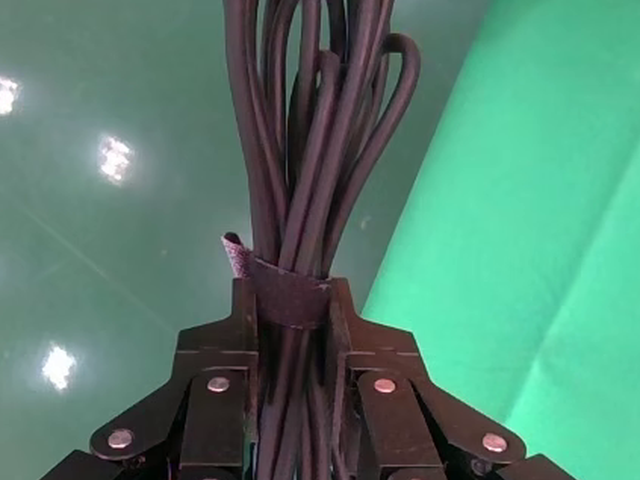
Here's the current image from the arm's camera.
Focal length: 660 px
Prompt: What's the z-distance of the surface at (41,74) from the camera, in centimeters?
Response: 67.1 cm

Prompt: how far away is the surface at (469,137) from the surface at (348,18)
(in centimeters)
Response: 26.9 cm

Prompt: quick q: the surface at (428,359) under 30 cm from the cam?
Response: no

